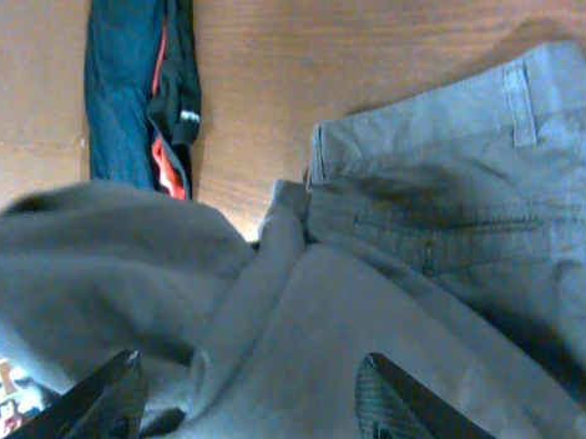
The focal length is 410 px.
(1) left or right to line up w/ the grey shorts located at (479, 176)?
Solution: Right.
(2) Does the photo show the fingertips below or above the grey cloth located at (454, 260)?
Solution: Below.
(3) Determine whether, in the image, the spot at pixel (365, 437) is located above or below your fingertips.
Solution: Below.
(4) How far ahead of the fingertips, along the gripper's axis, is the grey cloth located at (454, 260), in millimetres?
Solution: 162 millimetres.
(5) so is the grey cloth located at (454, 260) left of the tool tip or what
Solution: No.
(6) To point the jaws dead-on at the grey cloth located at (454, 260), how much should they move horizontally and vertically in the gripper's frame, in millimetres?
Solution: 135 millimetres to the right / 62 millimetres down.
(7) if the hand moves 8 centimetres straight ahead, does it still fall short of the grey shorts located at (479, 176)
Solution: Yes.
